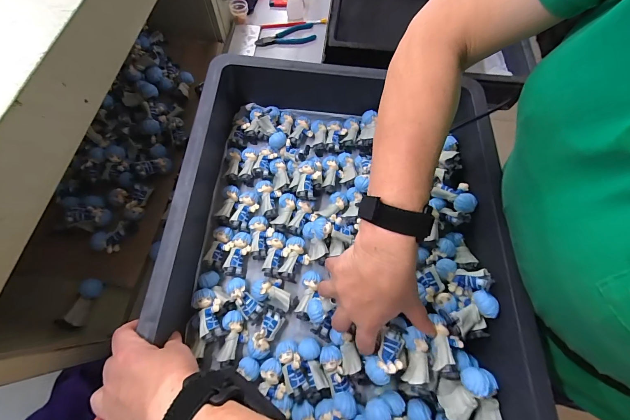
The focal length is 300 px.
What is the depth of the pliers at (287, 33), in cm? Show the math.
Edge pixels: (258, 39), (312, 28)
Real size parallel to the image plane ≈ 11.9 cm
Apparent size = √((312 − 258)² + (39 − 28)²) = 55 px
Depth = focal length × real size / apparent size = 300 × 11.9 / 55 = 64.9 cm
